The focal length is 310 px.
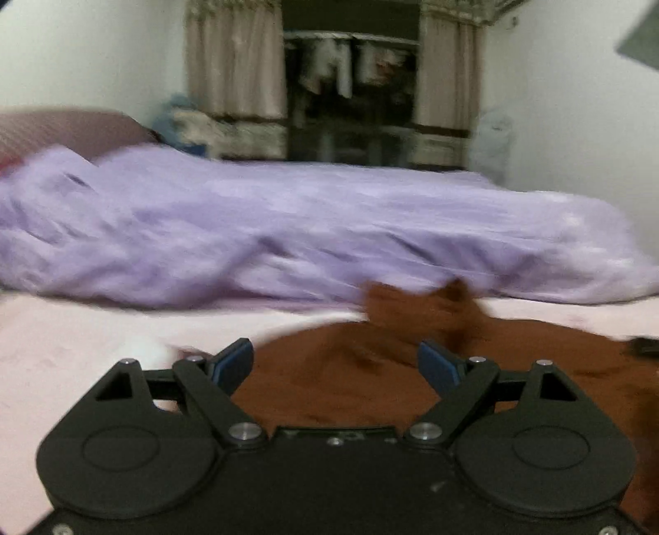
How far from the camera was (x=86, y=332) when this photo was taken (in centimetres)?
29.2

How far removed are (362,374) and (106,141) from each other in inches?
68.81

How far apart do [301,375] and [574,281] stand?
430 mm

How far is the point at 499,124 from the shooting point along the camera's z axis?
2.007m

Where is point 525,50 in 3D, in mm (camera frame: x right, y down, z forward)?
(1364, -1604, 1547)

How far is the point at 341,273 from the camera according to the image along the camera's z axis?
39.8 centimetres

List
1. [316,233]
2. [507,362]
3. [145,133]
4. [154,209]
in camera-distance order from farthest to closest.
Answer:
[145,133]
[154,209]
[316,233]
[507,362]

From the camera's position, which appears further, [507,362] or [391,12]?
[391,12]

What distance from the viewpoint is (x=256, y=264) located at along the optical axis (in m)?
0.393

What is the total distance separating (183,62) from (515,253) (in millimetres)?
2788

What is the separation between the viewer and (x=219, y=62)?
72.21 inches

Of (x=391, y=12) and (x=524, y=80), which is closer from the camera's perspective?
(x=524, y=80)

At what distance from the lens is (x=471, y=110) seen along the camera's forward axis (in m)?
2.157

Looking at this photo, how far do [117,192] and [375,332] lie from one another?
748 millimetres

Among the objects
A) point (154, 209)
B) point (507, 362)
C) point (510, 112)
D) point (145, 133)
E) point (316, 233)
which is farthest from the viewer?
point (510, 112)

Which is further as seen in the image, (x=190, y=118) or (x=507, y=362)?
(x=190, y=118)

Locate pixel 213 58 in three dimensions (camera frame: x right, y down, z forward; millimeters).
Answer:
(-953, -1595, 1818)

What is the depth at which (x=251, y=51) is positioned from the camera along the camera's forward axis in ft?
5.994

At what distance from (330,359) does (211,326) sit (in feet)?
0.530

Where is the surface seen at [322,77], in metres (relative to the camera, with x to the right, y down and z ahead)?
(-0.156, -1.783, 2.505)

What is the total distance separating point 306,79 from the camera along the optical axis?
8.241 ft

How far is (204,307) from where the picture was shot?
36.3 centimetres

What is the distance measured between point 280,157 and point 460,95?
5.022 ft
